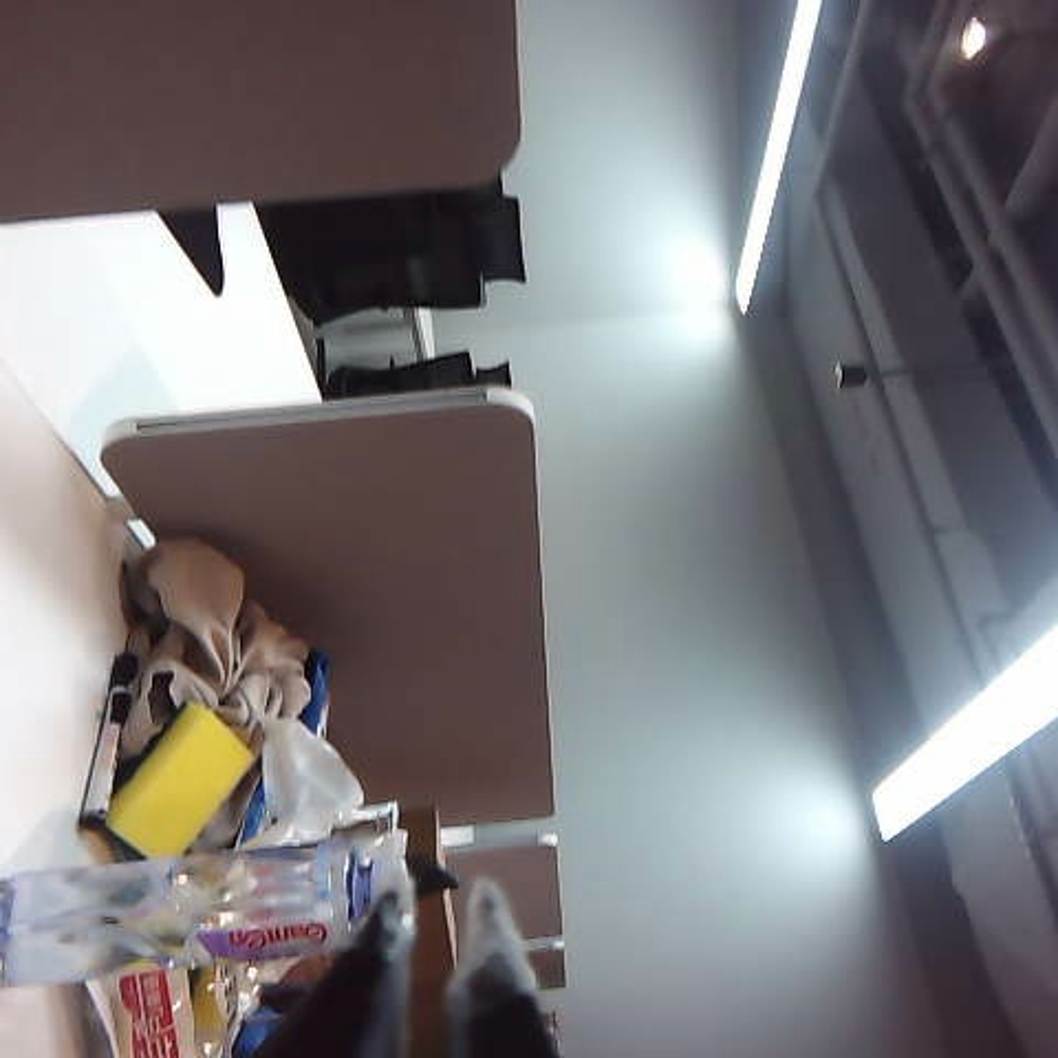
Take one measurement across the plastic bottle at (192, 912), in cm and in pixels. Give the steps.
Physical span: about 6.0 cm
Edge pixels: (186, 859), (198, 964)
Span in the image = sqrt((198 - 186)^2 + (964 - 859)^2) = 106 px
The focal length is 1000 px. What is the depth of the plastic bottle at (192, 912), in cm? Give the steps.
Distance = focal length * physical span / span in the image = 1000 * 6.0 / 106 = 56.6 cm
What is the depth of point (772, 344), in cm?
610.9
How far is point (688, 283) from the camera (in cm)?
621.3
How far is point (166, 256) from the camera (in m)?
1.01
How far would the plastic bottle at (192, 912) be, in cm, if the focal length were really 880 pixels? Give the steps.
Distance = focal length * physical span / span in the image = 880 * 6.0 / 106 = 49.8 cm
